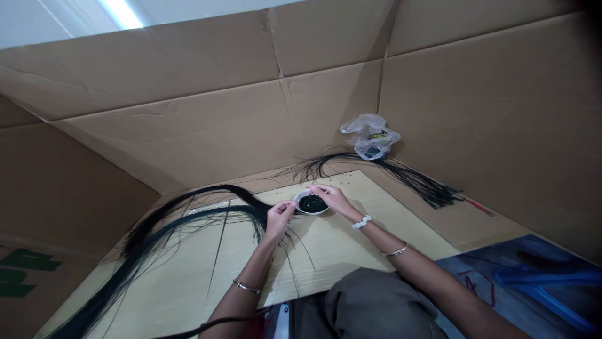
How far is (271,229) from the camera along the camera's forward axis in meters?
0.342

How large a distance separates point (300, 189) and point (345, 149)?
0.365 meters

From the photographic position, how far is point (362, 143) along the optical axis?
61.9 cm

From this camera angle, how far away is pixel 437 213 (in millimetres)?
386

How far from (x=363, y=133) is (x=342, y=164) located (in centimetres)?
21.4

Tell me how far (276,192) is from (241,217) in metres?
0.163

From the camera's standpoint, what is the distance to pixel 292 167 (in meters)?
0.707

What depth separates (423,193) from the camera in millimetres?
446

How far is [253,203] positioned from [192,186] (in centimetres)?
40.0

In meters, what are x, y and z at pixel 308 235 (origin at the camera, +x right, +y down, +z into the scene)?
(0.025, 0.233, 0.396)

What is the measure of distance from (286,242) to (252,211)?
0.182 metres

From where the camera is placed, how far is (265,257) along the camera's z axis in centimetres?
31.1

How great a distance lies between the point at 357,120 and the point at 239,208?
636 millimetres

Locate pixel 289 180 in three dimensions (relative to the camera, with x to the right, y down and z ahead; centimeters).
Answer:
(-4.3, 5.4, 62.1)

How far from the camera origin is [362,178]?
0.566 meters

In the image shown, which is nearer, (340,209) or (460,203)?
(340,209)

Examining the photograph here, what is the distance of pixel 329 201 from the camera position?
0.346m

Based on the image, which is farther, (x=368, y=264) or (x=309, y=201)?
(x=309, y=201)

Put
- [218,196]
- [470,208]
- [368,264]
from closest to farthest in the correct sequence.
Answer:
[368,264], [470,208], [218,196]

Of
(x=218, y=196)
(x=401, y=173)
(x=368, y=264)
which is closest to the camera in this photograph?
(x=368, y=264)

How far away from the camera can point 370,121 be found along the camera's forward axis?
539mm

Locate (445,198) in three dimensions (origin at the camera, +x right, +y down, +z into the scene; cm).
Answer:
(41.4, 10.3, 41.6)

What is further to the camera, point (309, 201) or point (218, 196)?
point (218, 196)
